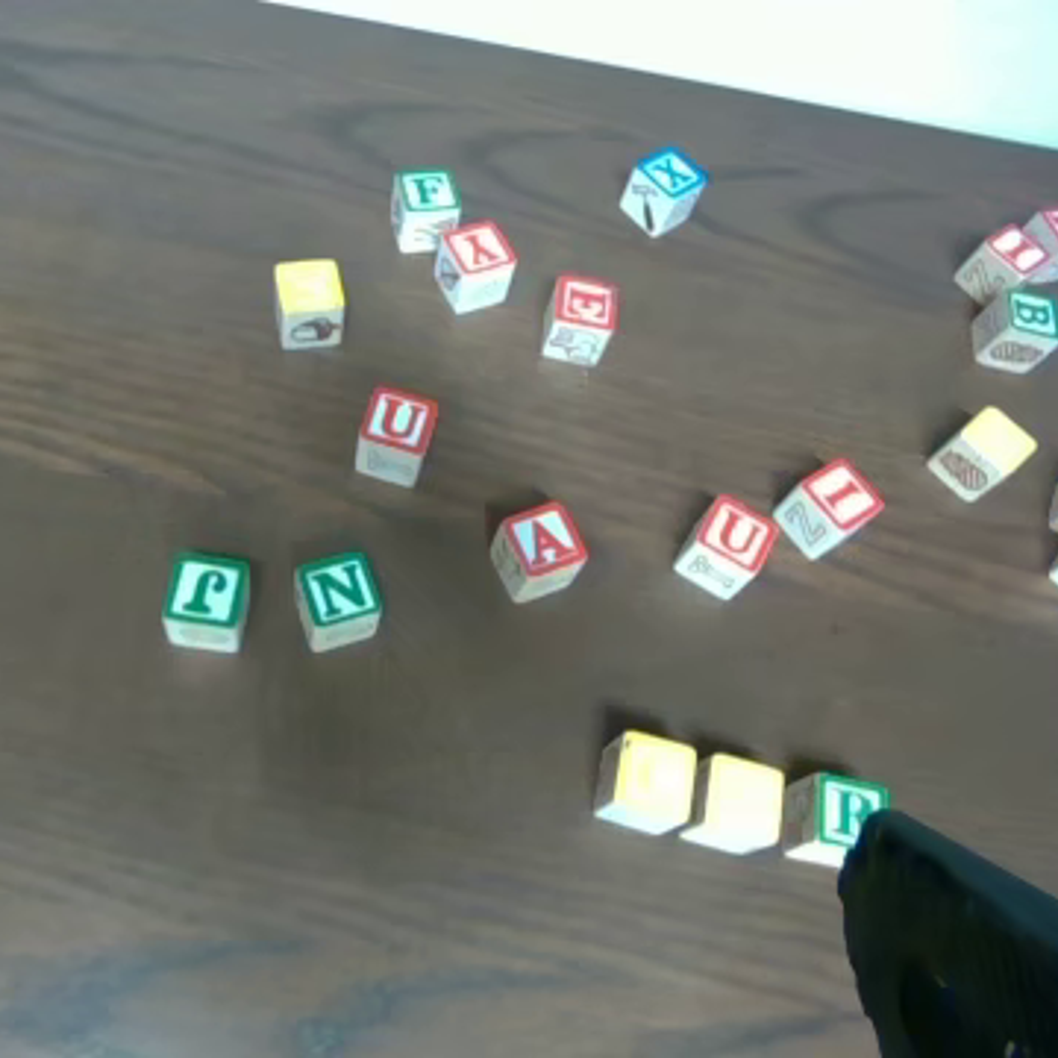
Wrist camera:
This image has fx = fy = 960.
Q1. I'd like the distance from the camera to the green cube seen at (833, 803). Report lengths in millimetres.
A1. 374 mm.

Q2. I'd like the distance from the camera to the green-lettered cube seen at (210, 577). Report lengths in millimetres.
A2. 388 mm.

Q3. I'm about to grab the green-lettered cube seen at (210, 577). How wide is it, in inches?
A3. 1.2 in.

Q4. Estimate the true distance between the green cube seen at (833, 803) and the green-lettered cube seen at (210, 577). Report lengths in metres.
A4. 0.263 m.

